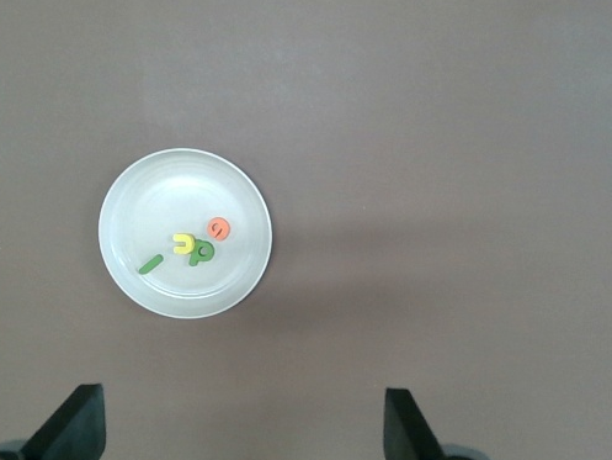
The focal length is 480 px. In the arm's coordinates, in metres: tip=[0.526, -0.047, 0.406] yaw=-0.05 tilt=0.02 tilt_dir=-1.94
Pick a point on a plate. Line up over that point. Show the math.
Plate: pixel (136, 191)
Going straight down, the gripper lands at: (269, 229)
Offset right in the picture ≈ -0.155 m
Offset up in the picture ≈ 0.044 m
Picture right, in the arm's axes = (cos(yaw), sin(yaw)) = (cos(-0.05), sin(-0.05)) = (0.999, -0.050)
Picture up, in the arm's axes = (-sin(yaw), cos(yaw)) = (0.050, 0.999)
Move = offset right × picture right + offset up × picture up = -0.155 × (0.999, -0.050) + 0.044 × (0.050, 0.999) = (-0.153, 0.052) m
Target = tip + move = (0.526, -0.047) + (-0.153, 0.052) = (0.373, 0.005) m
Distance to move = √((-0.153)² + 0.052²) = 0.162 m
Lined up to begin with (within 0.02 m)? 0.162 ≥ 0.02, so no
